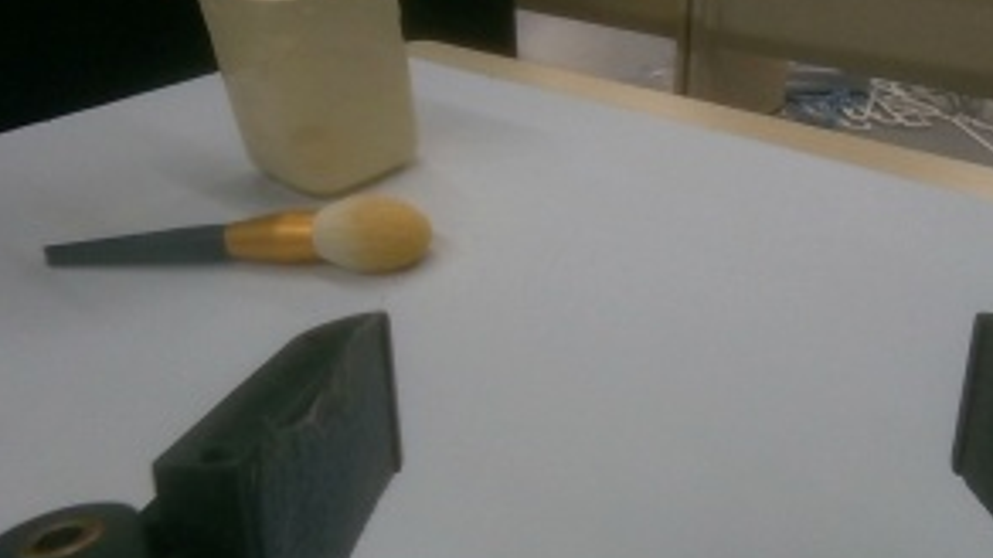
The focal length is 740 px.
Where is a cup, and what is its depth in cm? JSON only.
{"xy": [300, 15], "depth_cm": 35.9}
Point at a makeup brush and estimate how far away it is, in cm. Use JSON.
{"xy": [365, 236], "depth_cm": 33.9}
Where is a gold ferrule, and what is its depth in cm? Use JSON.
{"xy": [270, 239], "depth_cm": 35.3}
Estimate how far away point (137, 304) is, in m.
0.34
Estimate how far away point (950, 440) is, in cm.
26.1
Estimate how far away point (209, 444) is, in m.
0.07
